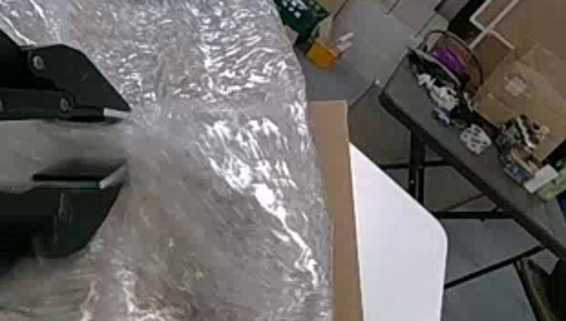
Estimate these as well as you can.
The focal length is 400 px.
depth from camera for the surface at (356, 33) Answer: ~319.7cm
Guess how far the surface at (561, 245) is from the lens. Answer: ~116.7cm
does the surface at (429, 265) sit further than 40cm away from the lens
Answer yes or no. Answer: Yes
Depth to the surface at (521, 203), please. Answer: ~121.6cm
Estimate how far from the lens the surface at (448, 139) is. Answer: ~122.8cm
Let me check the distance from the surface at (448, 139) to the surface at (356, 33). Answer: ~219.8cm
